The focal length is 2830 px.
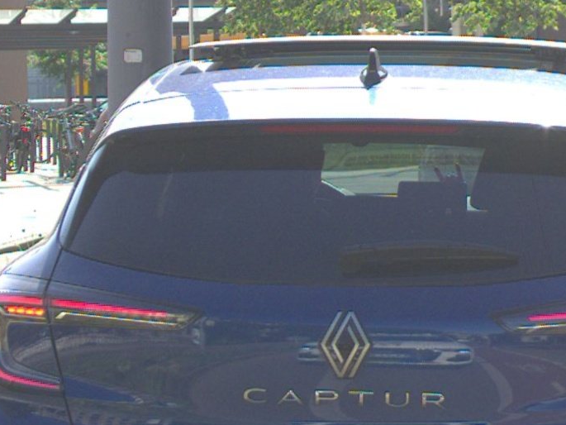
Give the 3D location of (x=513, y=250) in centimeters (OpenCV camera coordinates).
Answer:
(44, 7, 545)

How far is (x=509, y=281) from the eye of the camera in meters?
5.41

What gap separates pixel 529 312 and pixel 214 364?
0.61 meters

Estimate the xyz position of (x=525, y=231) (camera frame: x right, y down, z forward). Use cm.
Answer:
(47, 4, 554)

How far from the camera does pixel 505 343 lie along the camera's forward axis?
5.39 metres

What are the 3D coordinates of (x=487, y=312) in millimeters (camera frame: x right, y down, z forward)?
(393, 189, 5434)

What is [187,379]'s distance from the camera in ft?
17.5

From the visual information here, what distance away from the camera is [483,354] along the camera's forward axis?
17.6 ft

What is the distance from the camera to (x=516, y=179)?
18.5 feet

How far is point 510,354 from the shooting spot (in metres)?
5.35

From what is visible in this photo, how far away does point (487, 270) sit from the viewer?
213 inches

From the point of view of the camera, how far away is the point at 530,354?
537cm

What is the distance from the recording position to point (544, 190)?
5.62m

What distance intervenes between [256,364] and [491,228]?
20.8 inches
